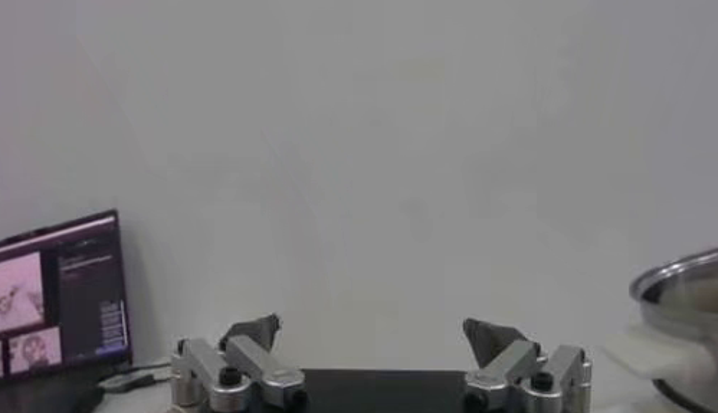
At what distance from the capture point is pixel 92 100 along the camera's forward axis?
32.30 inches

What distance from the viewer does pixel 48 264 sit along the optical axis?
78.0 cm

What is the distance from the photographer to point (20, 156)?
0.840 m

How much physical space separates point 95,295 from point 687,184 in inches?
35.14

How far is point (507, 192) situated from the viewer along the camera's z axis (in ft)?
2.250

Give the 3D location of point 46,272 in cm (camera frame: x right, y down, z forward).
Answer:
(-52.1, 11.0, 77.8)

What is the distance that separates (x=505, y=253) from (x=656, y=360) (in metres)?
0.370

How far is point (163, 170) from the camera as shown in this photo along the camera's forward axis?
0.788 metres

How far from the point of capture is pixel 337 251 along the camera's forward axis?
2.384 ft

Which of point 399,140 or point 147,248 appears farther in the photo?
point 147,248

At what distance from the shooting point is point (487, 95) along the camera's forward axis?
69.8cm

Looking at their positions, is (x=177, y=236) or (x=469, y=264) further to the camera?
(x=177, y=236)

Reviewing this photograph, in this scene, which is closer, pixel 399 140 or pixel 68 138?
pixel 399 140

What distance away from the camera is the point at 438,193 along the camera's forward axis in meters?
0.704

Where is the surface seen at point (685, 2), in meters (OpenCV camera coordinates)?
(0.451, -0.282, 0.652)

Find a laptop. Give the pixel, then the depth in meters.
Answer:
[29, 310], 0.772 meters

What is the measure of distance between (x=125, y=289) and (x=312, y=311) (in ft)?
1.004

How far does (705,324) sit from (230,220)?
2.069 ft
